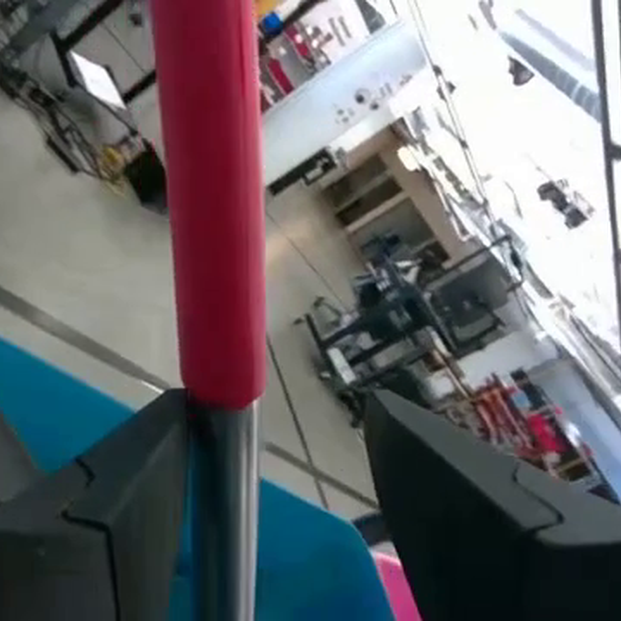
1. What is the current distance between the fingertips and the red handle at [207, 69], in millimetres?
About 63 mm.
